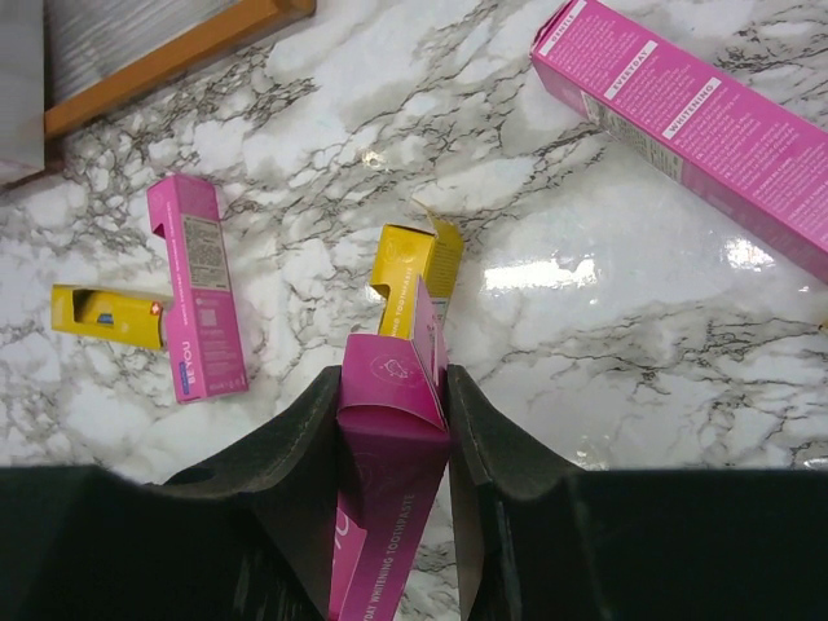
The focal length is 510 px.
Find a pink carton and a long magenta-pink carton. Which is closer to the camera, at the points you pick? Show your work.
Pink carton: pixel (199, 322), depth ≈ 34.3 cm
Long magenta-pink carton: pixel (731, 145), depth ≈ 19.0 cm
Depths: 19.0 < 34.3
Closer to the camera: long magenta-pink carton
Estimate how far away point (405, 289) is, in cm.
25.8
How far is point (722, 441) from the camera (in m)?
0.222
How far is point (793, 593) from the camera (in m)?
0.029
